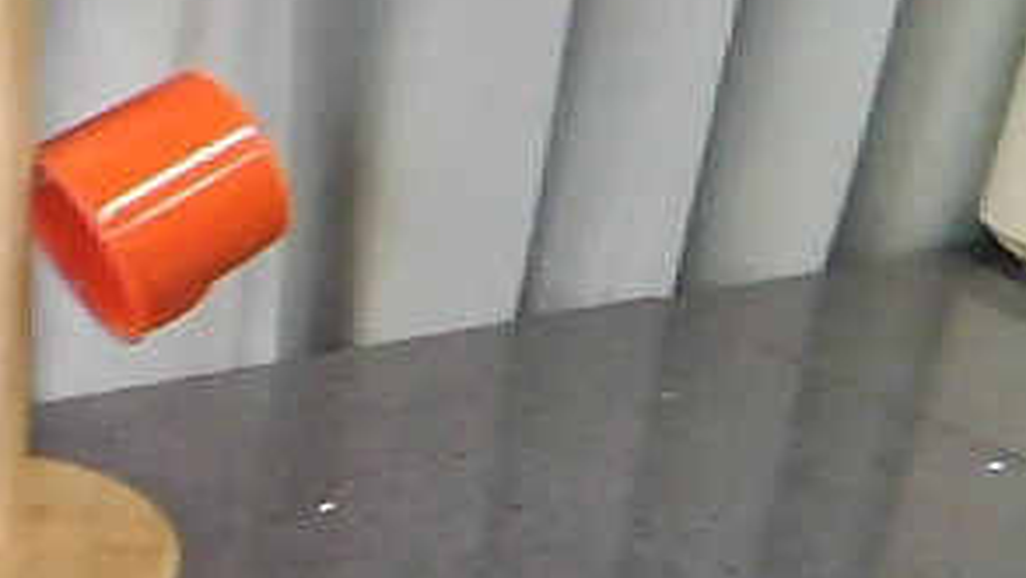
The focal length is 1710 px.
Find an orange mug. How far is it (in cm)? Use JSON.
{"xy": [162, 194], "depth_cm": 53.3}
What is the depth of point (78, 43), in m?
0.666
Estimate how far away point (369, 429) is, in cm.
70.0
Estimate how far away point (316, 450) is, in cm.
68.0
